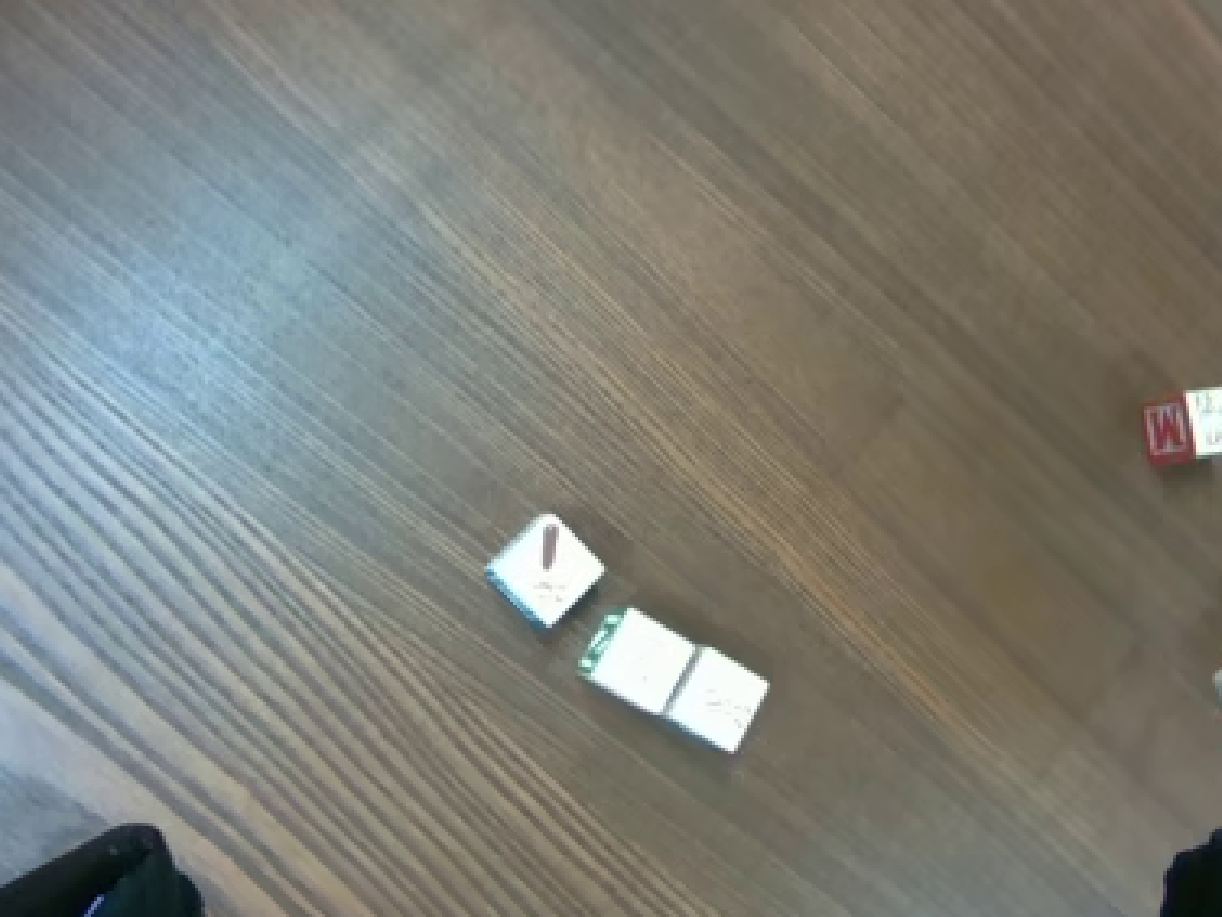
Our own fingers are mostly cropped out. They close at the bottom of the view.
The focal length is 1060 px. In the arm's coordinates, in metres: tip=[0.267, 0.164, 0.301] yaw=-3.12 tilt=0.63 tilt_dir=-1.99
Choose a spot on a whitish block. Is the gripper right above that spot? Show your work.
Whitish block: at (635, 664)
Where the gripper would land: (437, 678)
Error right in the image ≈ 0.069 m
Error up in the image ≈ 0.007 m
Image right, in the arm's axes = (cos(yaw), sin(yaw)) = (cos(-3.12), sin(-3.12)) = (-1.000, -0.022)
Image up, in the arm's axes = (-sin(yaw), cos(yaw)) = (0.022, -1.000)
Move = error right × image right + error up × image up = 0.069 × (-1.000, -0.022) + 0.007 × (0.022, -1.000) = (-0.069, -0.009) m
Target = tip + move = (0.267, 0.164) + (-0.069, -0.009) = (0.198, 0.155) m
Distance to move = √((-0.069)² + (-0.009)²) = 0.070 m
Lined up (within 0.02 m)? 0.070 ≥ 0.02, so no
